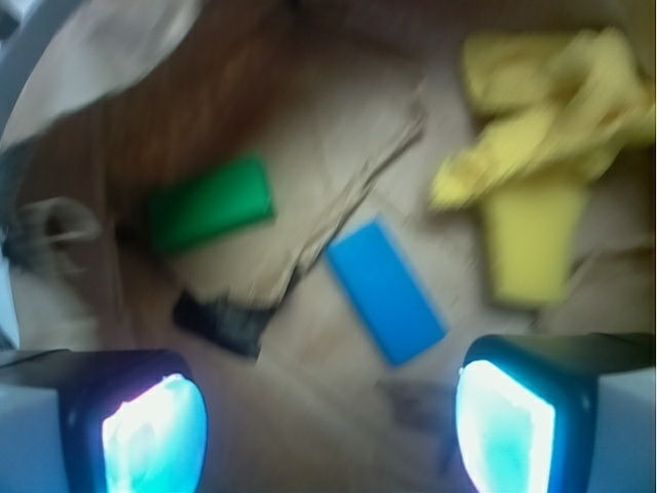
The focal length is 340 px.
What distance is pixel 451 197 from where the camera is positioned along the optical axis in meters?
0.135

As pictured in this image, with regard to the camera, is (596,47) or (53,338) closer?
(596,47)

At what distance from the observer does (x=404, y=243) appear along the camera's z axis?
16.4 cm

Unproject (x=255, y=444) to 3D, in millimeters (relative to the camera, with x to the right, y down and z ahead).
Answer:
(-28, 93, 161)

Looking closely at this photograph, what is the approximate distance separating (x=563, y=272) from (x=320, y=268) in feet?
0.342

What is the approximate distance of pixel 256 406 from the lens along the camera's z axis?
0.536 ft

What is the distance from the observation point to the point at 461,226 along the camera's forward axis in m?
0.161

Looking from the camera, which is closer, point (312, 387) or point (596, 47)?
point (596, 47)

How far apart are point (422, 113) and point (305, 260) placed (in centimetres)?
9.3

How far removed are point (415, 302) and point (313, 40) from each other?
0.146 m

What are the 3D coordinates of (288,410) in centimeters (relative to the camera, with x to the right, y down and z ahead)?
(-1.1, 7.6, 16.1)

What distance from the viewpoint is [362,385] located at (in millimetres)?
159

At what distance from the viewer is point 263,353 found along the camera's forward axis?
0.546 feet

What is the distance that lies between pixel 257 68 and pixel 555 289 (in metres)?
0.180

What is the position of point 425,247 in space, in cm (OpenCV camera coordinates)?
(5.4, -0.2, 16.2)

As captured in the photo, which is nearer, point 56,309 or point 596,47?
point 596,47

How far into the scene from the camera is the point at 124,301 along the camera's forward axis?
176 millimetres

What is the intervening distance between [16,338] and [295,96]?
21.5 cm

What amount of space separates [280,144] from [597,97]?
134mm

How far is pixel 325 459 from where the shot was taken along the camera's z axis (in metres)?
0.156

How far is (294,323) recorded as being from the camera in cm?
16.7
